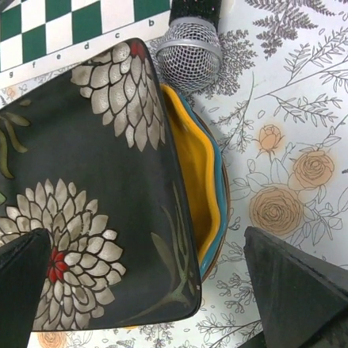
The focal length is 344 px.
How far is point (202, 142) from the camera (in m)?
0.22
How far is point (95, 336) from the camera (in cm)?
33.3
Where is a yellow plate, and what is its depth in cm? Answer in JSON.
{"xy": [197, 170], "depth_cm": 23.3}
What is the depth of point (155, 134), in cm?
23.1
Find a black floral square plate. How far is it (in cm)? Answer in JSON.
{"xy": [87, 199], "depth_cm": 27.1}
